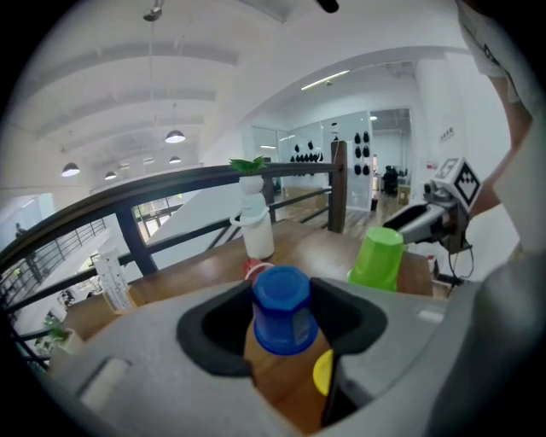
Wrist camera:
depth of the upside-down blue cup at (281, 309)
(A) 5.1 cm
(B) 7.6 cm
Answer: B
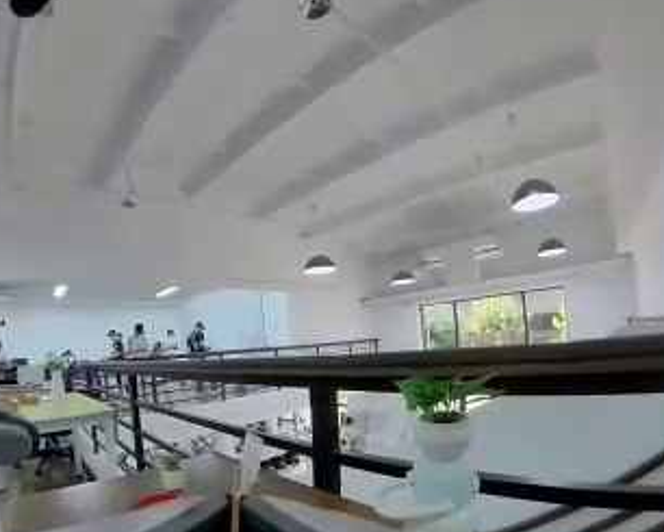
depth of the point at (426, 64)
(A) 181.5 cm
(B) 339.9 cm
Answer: B
